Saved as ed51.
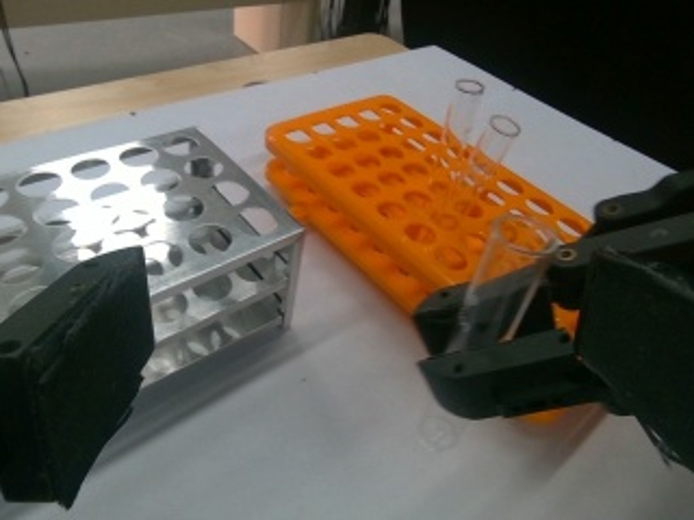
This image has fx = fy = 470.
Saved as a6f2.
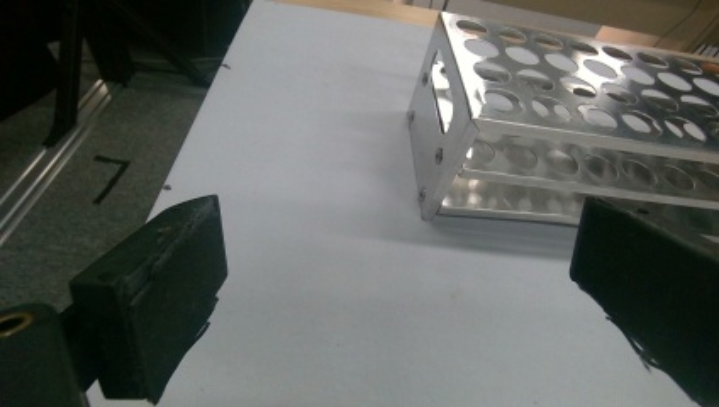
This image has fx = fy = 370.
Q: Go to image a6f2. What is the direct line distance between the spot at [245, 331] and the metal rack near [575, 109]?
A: The direct distance between the spot at [245, 331] and the metal rack near [575, 109] works out to 0.180 m.
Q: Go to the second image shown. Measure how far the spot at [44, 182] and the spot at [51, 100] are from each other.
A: Straight-line distance, the spot at [44, 182] to the spot at [51, 100]: 0.373 m.
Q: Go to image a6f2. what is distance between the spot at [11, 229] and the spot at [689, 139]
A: Measured in 3D, the distance from the spot at [11, 229] to the spot at [689, 139] is 1.243 m.
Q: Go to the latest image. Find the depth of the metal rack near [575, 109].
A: The metal rack near [575, 109] lies at roughly 0.172 m from the camera.
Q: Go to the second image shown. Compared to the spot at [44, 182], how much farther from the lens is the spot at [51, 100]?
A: Along the optical axis, the spot at [51, 100] is offset behind the spot at [44, 182] by 0.199 m.
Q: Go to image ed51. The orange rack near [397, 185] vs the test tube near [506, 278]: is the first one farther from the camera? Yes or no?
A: Yes
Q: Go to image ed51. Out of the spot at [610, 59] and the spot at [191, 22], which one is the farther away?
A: Of the spot at [610, 59] and the spot at [191, 22], the camera is farther from the spot at [191, 22].
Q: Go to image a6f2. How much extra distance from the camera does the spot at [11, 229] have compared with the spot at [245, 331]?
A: The camera's distance to the spot at [11, 229] is greater than its distance to the spot at [245, 331] by 0.740 m.
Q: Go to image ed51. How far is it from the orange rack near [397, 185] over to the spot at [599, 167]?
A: A straight line from the orange rack near [397, 185] to the spot at [599, 167] would be 0.253 m long.
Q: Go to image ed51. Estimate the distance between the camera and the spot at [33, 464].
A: The scene depth at the spot at [33, 464] is 0.061 m.
